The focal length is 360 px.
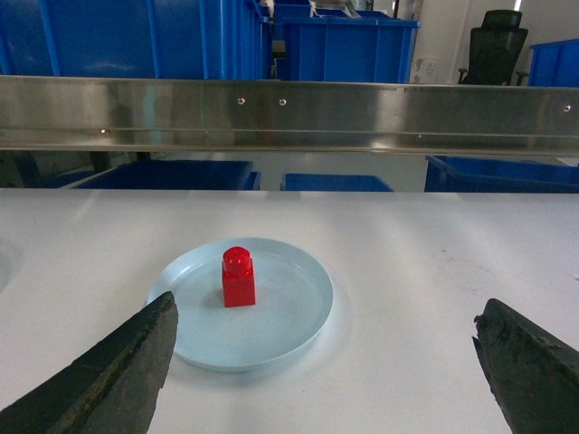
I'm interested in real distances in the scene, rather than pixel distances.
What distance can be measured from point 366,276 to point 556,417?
1.144 feet

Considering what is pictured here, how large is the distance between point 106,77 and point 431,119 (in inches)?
17.95

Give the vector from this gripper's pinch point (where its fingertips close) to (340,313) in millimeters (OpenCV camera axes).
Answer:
(34, 68, 265)

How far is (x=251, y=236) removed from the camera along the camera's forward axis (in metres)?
0.482

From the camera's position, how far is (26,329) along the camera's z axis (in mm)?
338

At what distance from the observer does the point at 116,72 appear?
0.475m

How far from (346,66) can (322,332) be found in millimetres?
793

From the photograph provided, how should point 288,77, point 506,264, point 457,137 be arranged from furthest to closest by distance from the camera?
point 288,77, point 457,137, point 506,264

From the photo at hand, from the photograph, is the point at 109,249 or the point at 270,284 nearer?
the point at 270,284

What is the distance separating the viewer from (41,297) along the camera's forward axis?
0.374m

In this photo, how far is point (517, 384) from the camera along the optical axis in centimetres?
8.2

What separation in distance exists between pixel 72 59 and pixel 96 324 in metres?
0.352

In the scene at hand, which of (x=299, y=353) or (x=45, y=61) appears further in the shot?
(x=45, y=61)

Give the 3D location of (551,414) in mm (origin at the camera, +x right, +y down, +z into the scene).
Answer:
(52, 39, 73)

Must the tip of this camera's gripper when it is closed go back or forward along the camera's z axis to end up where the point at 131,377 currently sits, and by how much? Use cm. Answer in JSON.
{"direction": "back", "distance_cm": 2.8}

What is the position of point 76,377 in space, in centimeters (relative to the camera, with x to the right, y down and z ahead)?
(-4.3, 2.9, 6.8)

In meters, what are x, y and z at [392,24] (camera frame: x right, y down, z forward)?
(0.227, -0.484, 0.866)

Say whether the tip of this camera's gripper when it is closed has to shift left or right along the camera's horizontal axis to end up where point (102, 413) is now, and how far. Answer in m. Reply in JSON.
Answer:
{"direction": "left", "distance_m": 0.044}

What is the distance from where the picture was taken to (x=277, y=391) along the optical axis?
0.291 metres

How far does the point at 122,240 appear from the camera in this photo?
0.465 metres

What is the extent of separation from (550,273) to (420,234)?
159mm

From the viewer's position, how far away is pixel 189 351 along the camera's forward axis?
12.50 inches

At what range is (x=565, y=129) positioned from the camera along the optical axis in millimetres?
538

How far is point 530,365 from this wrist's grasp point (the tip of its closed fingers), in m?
0.048

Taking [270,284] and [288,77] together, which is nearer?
[270,284]

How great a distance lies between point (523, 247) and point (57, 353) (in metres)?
0.551

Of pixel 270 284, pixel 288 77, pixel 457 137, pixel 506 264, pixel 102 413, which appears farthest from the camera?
pixel 288 77
